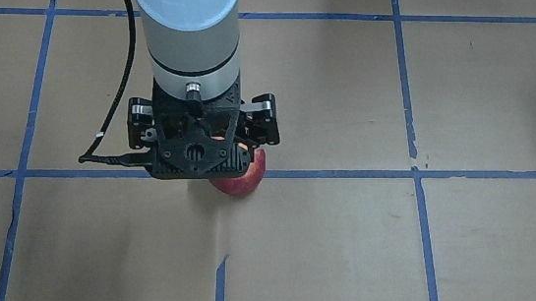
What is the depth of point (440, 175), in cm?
86.6
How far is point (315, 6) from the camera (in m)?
0.985
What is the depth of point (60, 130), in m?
0.872
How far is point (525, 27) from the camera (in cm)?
98.6
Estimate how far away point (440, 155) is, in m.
0.877
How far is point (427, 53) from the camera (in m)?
0.952
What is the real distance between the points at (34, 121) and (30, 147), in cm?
3.5
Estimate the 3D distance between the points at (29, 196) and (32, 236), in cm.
5.1
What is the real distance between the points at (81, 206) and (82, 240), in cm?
4.3
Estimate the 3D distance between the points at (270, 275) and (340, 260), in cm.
8.4
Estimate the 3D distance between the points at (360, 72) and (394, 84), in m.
0.049
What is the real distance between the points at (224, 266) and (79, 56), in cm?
34.9
